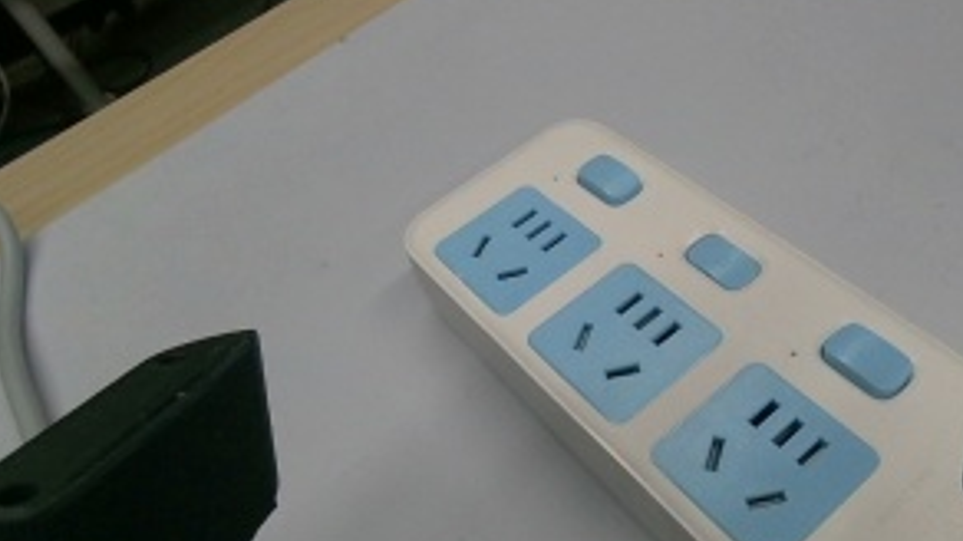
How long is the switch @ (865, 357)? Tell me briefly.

Probably 1.8 cm.

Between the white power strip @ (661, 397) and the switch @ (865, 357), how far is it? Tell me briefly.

About 4.4 cm, straight-line.

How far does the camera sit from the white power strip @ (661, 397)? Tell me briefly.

15.8 cm, roughly.

